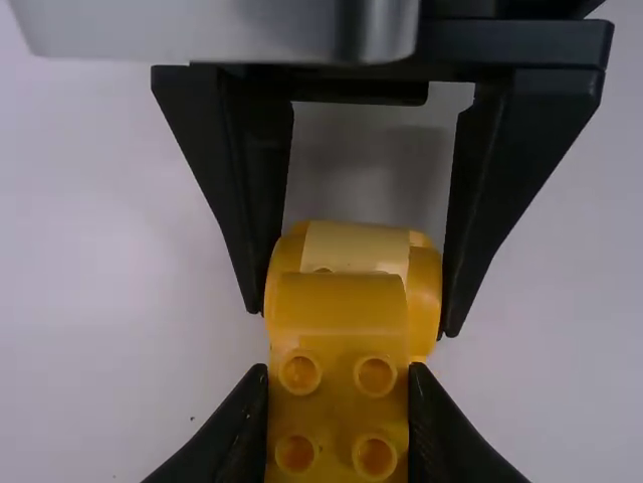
farther from camera: the surface at 79,176 than the curved yellow block at 339,343? yep
What's the camera's distance to the surface at 88,353? Tell me briefly. 6.0 in, roughly.
nearer the camera? the surface at 557,38 or the surface at 573,165
Tell me briefly. It's the surface at 557,38.
Order the surface at 172,128 and the surface at 71,106 by distance to the camera: which is closest? Tell me briefly. The nearer one is the surface at 172,128.
